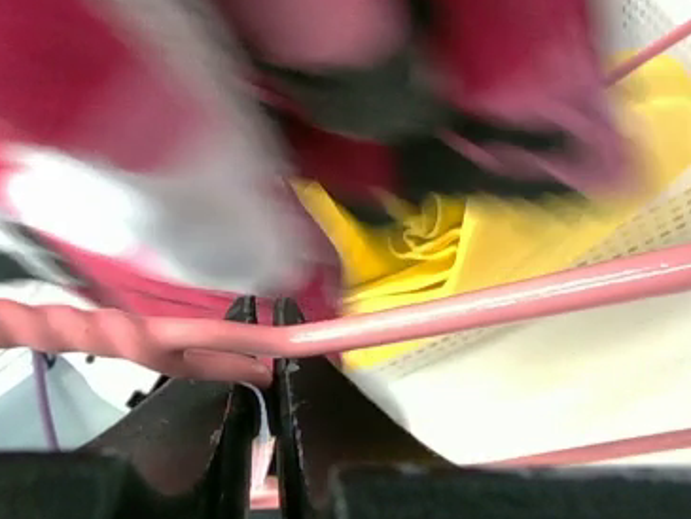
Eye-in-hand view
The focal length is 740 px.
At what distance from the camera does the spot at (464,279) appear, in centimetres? 36.4
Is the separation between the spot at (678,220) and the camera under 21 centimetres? no
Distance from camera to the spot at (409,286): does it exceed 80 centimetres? no
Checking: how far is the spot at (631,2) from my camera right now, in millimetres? 544
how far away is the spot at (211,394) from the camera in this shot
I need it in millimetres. 96
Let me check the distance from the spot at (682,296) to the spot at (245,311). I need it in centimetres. 42.7
